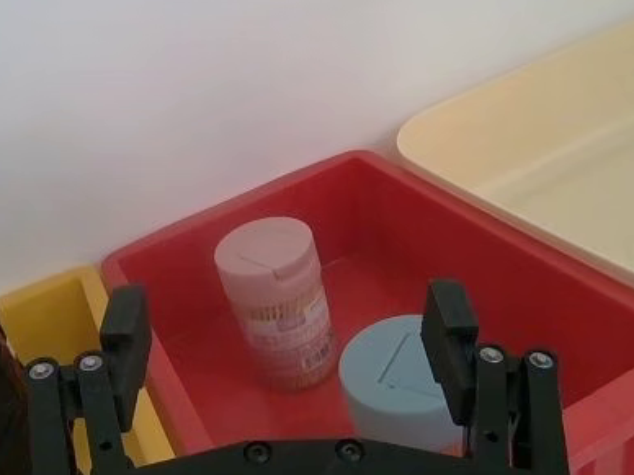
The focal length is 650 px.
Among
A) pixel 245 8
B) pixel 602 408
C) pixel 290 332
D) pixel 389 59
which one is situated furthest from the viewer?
pixel 389 59

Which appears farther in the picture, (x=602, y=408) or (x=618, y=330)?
(x=618, y=330)

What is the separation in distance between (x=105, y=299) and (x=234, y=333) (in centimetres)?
8.2

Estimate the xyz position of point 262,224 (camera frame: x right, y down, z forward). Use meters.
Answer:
(-0.029, -0.007, 0.336)

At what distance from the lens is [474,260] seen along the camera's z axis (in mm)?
332

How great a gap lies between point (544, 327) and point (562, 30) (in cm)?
28.5

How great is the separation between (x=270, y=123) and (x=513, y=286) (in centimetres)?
17.4

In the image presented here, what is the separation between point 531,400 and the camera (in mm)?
144

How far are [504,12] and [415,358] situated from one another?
32.3 cm

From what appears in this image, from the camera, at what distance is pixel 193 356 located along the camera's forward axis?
1.242 feet

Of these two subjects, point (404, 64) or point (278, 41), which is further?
point (404, 64)

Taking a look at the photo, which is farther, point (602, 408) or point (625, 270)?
point (625, 270)

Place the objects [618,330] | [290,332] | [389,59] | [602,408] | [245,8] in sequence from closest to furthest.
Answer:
[602,408] < [618,330] < [290,332] < [245,8] < [389,59]

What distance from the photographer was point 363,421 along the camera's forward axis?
0.733ft

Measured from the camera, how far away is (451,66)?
0.454m

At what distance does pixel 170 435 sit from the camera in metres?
0.250

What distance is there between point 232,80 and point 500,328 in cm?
20.1

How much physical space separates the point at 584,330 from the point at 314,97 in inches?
8.36

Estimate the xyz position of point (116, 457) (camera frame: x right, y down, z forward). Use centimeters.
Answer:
(-4.1, 4.5, 12.7)

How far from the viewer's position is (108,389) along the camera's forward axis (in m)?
0.142

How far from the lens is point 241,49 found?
368 millimetres

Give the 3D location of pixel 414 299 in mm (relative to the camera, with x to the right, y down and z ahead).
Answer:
(58, 37, 391)

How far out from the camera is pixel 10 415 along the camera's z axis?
185mm
